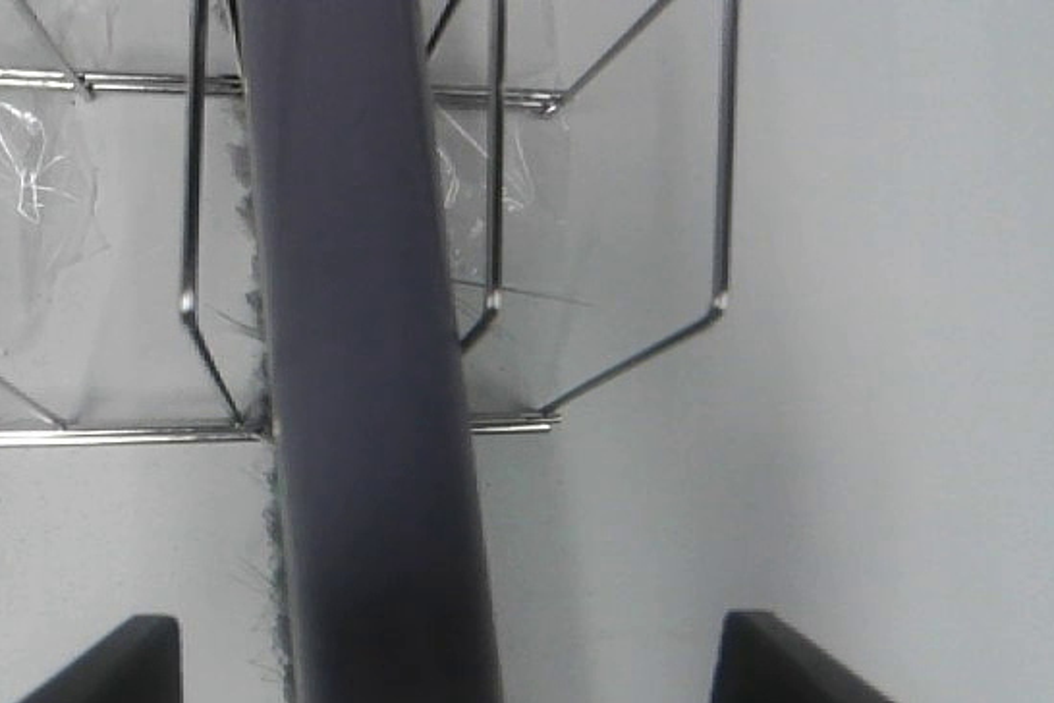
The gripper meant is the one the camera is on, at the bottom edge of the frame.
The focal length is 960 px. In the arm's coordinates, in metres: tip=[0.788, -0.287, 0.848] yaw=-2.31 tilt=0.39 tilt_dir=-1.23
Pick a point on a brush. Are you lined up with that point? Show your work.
Brush: at (379, 582)
Spot straight below the gripper: (422, 648)
Error right in the picture ≈ -0.005 m
Error up in the picture ≈ 0.009 m
Picture right, in the arm's axes = (cos(yaw), sin(yaw)) = (cos(-2.31), sin(-2.31)) = (-0.674, -0.739)
Picture up, in the arm's axes = (-sin(yaw), cos(yaw)) = (0.739, -0.674)
Move = error right × picture right + error up × picture up = -0.005 × (-0.674, -0.739) + 0.009 × (0.739, -0.674) = (0.010, -0.002) m
Target = tip + move = (0.788, -0.287) + (0.010, -0.002) = (0.798, -0.289) m
Distance to move = √(0.010² + (-0.002)²) = 0.010 m
Lined up (within 0.02 m)? 0.010 < 0.02, so yes
